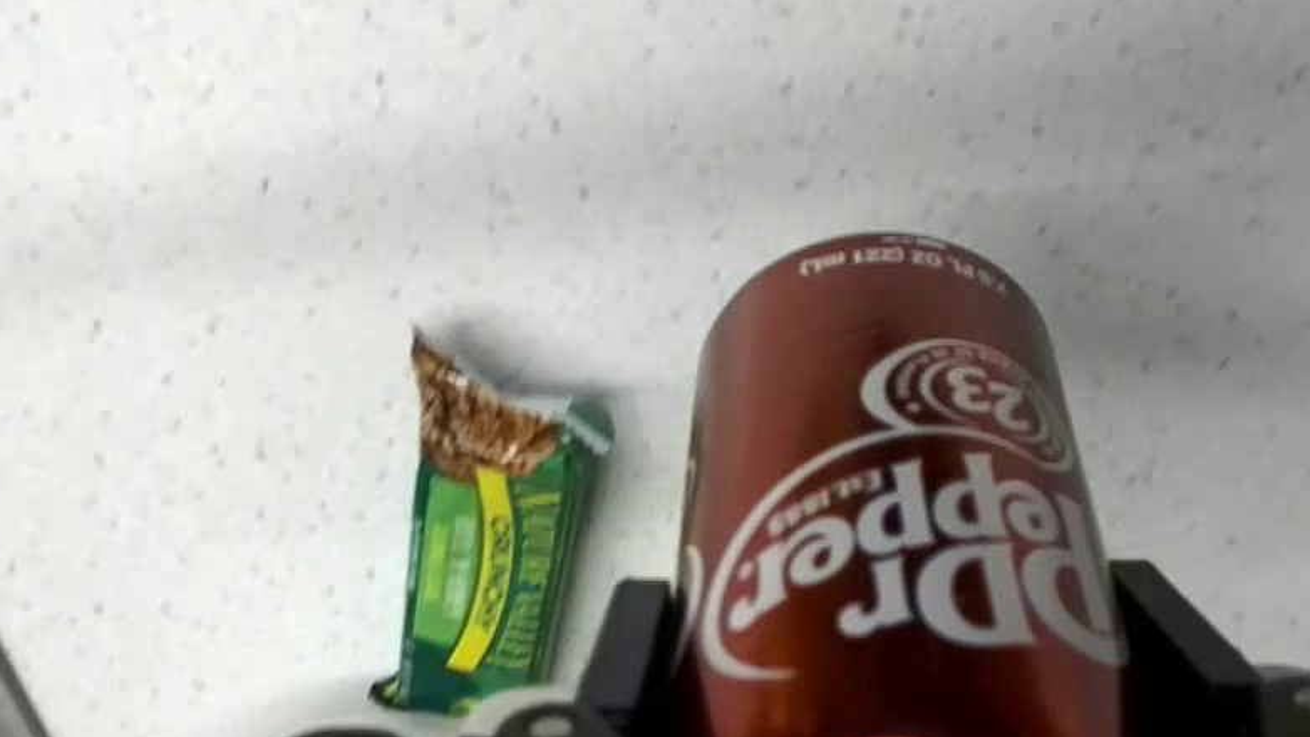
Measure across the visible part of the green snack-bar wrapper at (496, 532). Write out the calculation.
Actual span ≈ 4.3 cm
Endpoints: (413, 522), (578, 542)
Apparent span = √((578 - 413)² + (542 - 522)²) = 166 px
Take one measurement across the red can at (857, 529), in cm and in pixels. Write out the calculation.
Actual span ≈ 5.2 cm
Endpoints: (684, 521), (1097, 542)
Apparent span = √((1097 - 684)² + (542 - 521)²) = 414 px
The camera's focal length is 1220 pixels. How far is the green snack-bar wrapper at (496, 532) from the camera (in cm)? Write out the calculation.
Depth = focal length · actual span / apparent span = 1220 · 4.3 / 166 = 31.6 cm
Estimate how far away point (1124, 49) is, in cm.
26.1
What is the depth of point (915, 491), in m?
0.143
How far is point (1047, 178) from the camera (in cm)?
27.7
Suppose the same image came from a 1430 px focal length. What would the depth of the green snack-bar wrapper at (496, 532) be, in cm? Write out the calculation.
Depth = focal length · actual span / apparent span = 1430 · 4.3 / 166 = 37.0 cm
